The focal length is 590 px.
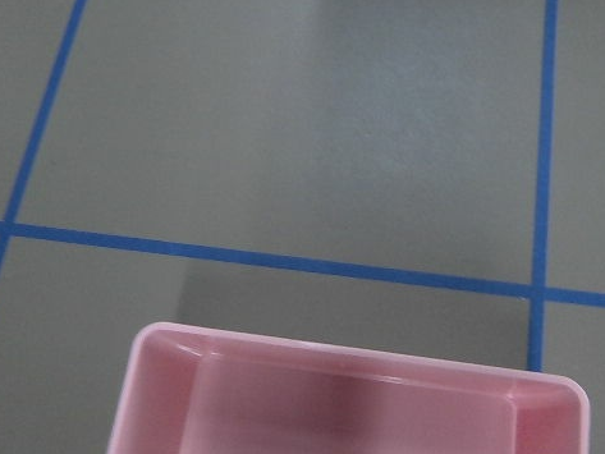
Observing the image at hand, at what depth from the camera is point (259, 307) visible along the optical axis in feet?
1.397

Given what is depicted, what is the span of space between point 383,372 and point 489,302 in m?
0.092

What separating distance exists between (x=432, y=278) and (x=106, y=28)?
1.097 ft

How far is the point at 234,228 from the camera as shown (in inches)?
17.44

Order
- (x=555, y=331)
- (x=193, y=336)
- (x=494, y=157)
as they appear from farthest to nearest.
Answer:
(x=494, y=157) > (x=555, y=331) > (x=193, y=336)

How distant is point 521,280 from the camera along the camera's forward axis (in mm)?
415

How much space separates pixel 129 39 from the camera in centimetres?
49.3

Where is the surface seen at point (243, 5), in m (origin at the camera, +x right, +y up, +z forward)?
(-0.049, 0.184, 0.494)

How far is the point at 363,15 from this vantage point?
48.2cm

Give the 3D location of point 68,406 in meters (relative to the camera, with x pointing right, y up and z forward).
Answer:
(-0.161, -0.124, 0.419)

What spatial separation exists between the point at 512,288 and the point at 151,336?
0.246 m

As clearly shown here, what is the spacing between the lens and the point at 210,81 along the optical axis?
1.567ft

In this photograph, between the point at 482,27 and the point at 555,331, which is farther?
the point at 482,27

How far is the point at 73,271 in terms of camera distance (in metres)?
0.445

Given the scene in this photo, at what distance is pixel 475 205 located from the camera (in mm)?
432

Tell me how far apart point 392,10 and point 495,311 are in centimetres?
25.5

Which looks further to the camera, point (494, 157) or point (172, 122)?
point (172, 122)

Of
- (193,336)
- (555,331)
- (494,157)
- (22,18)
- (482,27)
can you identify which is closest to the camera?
(193,336)

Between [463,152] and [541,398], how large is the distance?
190 millimetres

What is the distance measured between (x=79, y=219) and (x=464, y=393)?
30.7 cm

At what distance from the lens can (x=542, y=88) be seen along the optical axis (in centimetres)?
45.2

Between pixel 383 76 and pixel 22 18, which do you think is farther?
pixel 22 18

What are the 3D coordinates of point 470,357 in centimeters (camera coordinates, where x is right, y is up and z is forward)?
(11.6, -9.0, 40.5)
